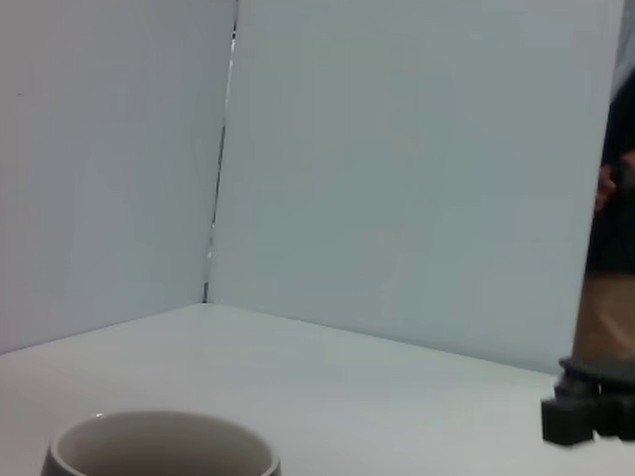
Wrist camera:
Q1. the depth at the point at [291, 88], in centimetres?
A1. 94.0 cm

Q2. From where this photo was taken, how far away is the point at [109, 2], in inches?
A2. 29.0 in

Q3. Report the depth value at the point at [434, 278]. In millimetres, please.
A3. 900 mm

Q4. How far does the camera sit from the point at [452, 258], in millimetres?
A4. 891 mm

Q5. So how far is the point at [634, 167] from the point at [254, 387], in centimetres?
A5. 66.2 cm

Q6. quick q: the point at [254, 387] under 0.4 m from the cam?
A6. no

